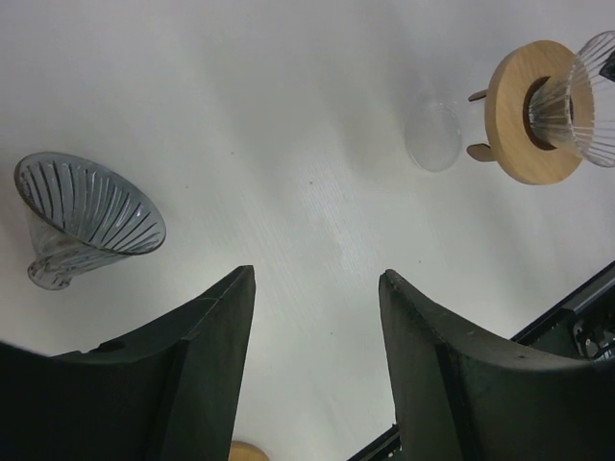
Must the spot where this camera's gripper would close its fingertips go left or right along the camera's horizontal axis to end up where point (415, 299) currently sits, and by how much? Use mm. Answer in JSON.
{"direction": "right", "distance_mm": 29}

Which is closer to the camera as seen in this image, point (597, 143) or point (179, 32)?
point (597, 143)

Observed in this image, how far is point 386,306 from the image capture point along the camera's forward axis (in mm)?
133

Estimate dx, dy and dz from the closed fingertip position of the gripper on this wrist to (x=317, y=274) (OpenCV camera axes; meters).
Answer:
(0.005, 0.027, 0.258)

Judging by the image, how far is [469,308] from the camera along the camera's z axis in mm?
491

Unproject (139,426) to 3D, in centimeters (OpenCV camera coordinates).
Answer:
(-2.8, 3.2, 6.1)

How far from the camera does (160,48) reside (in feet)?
1.096

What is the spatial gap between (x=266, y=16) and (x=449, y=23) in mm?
226

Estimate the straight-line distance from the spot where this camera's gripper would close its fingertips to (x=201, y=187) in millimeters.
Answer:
240

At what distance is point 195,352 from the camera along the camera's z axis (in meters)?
0.081

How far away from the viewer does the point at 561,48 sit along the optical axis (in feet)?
1.035

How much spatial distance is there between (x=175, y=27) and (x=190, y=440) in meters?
0.359

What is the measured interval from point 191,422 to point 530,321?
576 millimetres

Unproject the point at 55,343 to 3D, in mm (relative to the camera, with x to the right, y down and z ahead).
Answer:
(-223, 97, 321)

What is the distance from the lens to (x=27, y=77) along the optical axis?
11.81 inches

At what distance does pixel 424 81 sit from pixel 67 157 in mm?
375

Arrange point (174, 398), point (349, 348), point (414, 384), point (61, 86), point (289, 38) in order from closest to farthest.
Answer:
point (174, 398)
point (414, 384)
point (61, 86)
point (289, 38)
point (349, 348)

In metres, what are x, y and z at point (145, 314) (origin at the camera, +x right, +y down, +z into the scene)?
(-0.155, 0.077, 0.347)

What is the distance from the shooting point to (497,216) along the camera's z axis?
1.627 feet

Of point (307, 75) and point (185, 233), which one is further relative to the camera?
point (307, 75)

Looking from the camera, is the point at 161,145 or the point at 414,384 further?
the point at 161,145

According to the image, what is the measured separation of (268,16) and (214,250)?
23.5cm

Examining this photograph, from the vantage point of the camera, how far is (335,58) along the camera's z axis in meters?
0.395

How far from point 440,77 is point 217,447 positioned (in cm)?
45.9

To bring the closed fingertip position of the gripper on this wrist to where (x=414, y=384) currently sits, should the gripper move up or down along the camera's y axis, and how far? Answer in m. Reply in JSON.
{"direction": "down", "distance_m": 0.019}

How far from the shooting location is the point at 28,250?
1.014 feet

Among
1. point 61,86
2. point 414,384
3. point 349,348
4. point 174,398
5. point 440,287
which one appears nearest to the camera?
point 174,398
